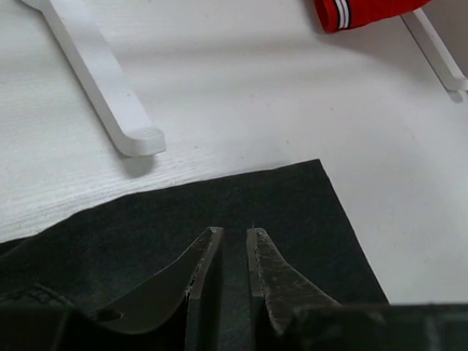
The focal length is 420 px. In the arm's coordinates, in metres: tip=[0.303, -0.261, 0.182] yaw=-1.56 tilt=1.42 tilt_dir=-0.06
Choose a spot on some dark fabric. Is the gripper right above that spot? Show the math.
Dark fabric: at (84, 262)
Where the gripper would land: (131, 327)
Gap right in the picture ~ -0.040 m
Gap up in the picture ~ 0.020 m
Picture right, in the arm's axes = (cos(yaw), sin(yaw)) = (cos(-1.56), sin(-1.56)) = (0.011, -1.000)
Picture up, in the arm's axes = (-sin(yaw), cos(yaw)) = (1.000, 0.011)
Move = gap right * picture right + gap up * picture up = -0.040 * (0.011, -1.000) + 0.020 * (1.000, 0.011) = (0.020, 0.040) m
New position = tip + move = (0.303, -0.261) + (0.020, 0.040) = (0.323, -0.221) m
Length of the move = sqrt(0.020**2 + 0.040**2) = 0.045 m
Lined up (within 0.02 m)? 0.045 >= 0.02, so no
